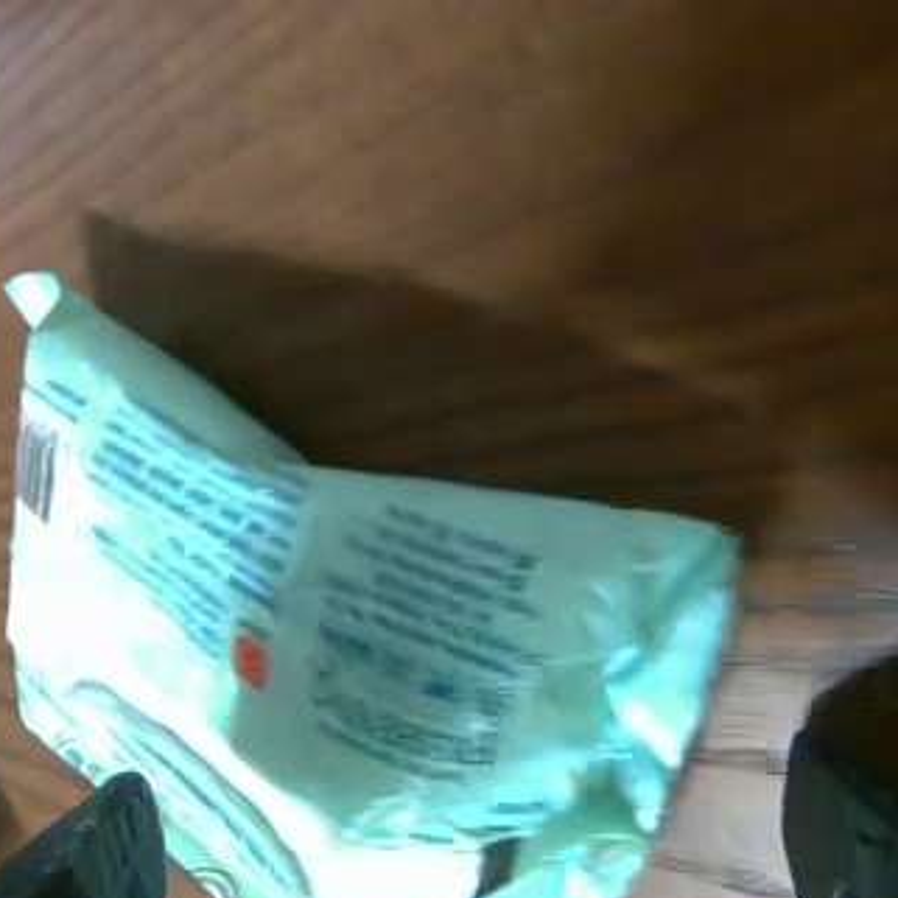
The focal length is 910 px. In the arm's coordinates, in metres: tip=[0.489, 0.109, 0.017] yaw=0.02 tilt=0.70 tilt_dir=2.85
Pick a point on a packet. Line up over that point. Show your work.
Packet: pixel (370, 658)
Spot straight below the gripper: (481, 805)
Gap right in the picture ~ -0.016 m
Gap up in the picture ~ 0.013 m
Picture right, in the arm's axes = (cos(yaw), sin(yaw)) = (cos(0.02), sin(0.02)) = (1.000, 0.020)
Picture up, in the arm's axes = (-sin(yaw), cos(yaw)) = (-0.020, 1.000)
Move = gap right * picture right + gap up * picture up = -0.016 * (1.000, 0.020) + 0.013 * (-0.020, 1.000) = (-0.016, 0.013) m
New position = tip + move = (0.489, 0.109) + (-0.016, 0.013) = (0.473, 0.122) m
Length of the move = sqrt((-0.016)**2 + 0.013**2) = 0.021 m
Lined up already (within 0.02 m)? 0.021 >= 0.02, so no
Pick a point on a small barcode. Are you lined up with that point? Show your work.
Small barcode: pixel (40, 468)
Spot straight below the gripper: (481, 805)
Gap right in the picture ~ -0.083 m
Gap up in the picture ~ 0.029 m
Picture right, in the arm's axes = (cos(yaw), sin(yaw)) = (cos(0.02), sin(0.02)) = (1.000, 0.020)
Picture up, in the arm's axes = (-sin(yaw), cos(yaw)) = (-0.020, 1.000)
Move = gap right * picture right + gap up * picture up = -0.083 * (1.000, 0.020) + 0.029 * (-0.020, 1.000) = (-0.084, 0.027) m
New position = tip + move = (0.489, 0.109) + (-0.084, 0.027) = (0.405, 0.136) m
Length of the move = sqrt((-0.084)**2 + 0.027**2) = 0.088 m
Lined up (within 0.02 m)? 0.088 >= 0.02, so no
